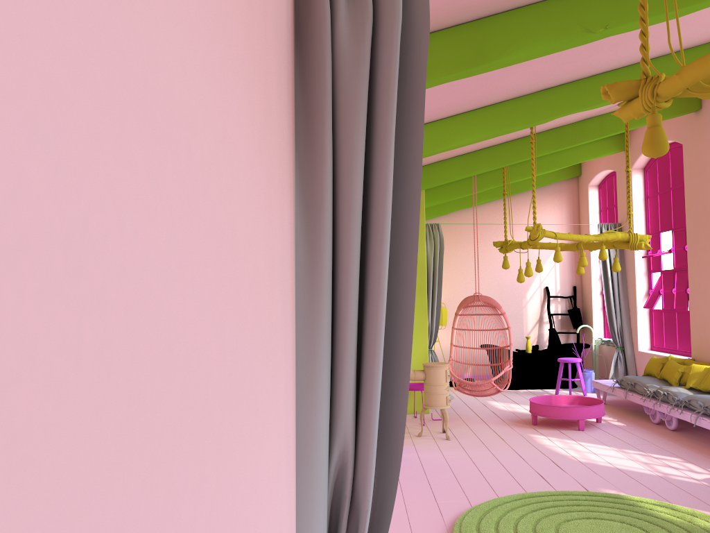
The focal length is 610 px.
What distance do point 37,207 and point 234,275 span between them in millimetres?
519

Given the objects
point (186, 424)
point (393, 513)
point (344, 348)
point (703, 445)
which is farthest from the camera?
point (703, 445)

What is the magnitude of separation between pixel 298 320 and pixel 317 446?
337mm

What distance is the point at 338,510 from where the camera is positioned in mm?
1730

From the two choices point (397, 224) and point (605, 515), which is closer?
point (397, 224)

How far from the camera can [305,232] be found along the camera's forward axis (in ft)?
5.66

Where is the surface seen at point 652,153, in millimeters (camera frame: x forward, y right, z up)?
(2459, 1188, 479)

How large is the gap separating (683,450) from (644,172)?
192 inches

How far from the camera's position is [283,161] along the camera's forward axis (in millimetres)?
1473

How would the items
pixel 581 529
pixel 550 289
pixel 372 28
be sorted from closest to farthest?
1. pixel 372 28
2. pixel 581 529
3. pixel 550 289

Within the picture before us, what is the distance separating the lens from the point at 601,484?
201 inches

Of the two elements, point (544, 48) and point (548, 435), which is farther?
point (548, 435)

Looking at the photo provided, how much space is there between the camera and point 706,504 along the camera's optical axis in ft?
15.1

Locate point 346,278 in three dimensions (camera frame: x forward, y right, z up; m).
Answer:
(1.70, -0.02, -0.01)

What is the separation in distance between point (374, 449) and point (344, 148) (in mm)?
833

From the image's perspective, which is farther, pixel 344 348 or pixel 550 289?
pixel 550 289

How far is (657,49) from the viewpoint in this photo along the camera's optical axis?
5.31 meters

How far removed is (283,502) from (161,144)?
1001 mm

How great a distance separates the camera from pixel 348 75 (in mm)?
1745

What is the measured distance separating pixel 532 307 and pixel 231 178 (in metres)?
11.5

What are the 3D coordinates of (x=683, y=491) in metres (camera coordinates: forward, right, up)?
(4.89, 2.62, -1.73)

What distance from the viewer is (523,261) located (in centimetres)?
1175

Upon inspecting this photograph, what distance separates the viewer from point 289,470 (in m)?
1.46
